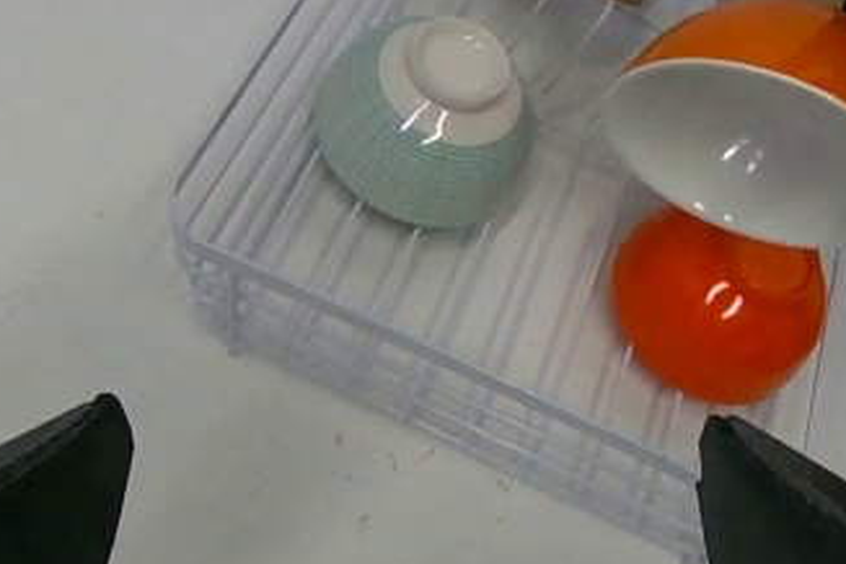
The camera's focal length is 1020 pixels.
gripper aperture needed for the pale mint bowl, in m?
About 0.103 m
